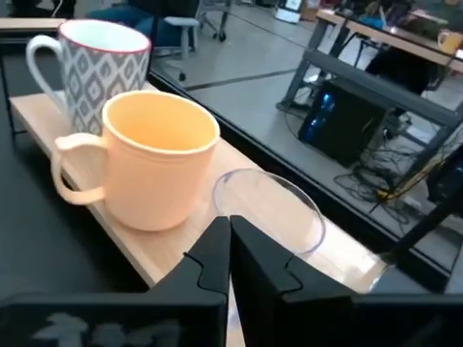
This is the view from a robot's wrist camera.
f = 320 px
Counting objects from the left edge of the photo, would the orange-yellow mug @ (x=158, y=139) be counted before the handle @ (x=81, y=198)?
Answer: No.
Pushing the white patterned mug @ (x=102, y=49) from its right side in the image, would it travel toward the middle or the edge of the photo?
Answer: The edge.
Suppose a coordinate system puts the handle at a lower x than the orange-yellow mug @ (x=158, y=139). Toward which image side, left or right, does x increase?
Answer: Right.
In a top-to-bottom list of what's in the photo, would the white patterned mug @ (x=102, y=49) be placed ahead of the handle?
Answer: Yes.
